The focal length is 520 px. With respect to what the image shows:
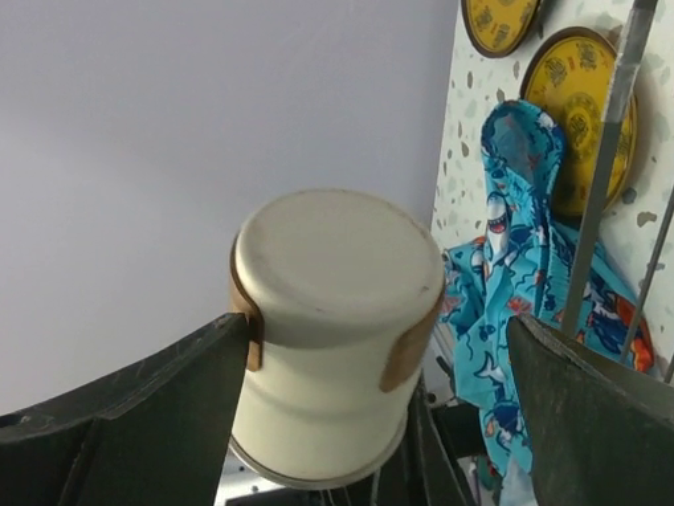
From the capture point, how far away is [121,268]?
73.2 cm

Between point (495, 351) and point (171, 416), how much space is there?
0.43m

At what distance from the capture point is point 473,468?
2.170 ft

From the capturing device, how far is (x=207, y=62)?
60.8 centimetres

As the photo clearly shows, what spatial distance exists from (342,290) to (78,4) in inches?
21.78

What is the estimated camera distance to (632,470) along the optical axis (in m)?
0.07

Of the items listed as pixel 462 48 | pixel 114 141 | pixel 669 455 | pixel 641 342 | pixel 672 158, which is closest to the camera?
pixel 669 455

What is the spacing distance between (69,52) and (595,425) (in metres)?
0.64

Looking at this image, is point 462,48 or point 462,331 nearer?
point 462,331

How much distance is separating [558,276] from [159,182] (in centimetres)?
50.3

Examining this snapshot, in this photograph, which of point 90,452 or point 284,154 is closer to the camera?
point 90,452

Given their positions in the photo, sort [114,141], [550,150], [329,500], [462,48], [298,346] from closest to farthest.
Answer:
[298,346]
[329,500]
[550,150]
[462,48]
[114,141]

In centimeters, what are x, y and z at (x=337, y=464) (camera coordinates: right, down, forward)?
(0.0, 7.2, 17.8)

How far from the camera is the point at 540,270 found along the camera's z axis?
377 mm

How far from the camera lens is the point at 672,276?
0.33m

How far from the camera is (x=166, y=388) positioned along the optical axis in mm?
94

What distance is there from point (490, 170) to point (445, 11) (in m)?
0.25

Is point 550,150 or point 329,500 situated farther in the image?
point 550,150

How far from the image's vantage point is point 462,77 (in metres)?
0.60

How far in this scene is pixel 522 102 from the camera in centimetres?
41.0

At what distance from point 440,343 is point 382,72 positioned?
39.5 cm

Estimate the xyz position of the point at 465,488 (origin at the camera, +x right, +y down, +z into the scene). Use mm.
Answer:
(62, 113, 246)

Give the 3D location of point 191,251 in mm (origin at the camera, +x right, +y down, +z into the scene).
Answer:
(-200, -3, 738)
